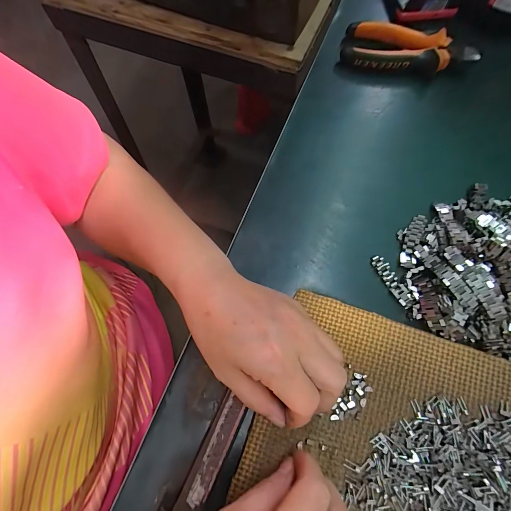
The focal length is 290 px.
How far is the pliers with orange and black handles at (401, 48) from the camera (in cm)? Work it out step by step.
Edge pixels: (342, 42), (480, 58)
Physical span ≈ 16.4 cm
Span in pixels = √((480 − 342)² + (58 − 42)²) = 139 px
Distance = focal length × physical span ÷ span in pixels = 290 × 16.4 ÷ 139 = 34.2 cm
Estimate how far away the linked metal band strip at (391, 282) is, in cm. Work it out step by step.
Edge pixels: (373, 256), (410, 307)
Physical span ≈ 5.8 cm
Span in pixels = √((410 − 373)² + (307 − 256)²) = 63 px
Distance = focal length × physical span ÷ span in pixels = 290 × 5.8 ÷ 63 = 26.7 cm
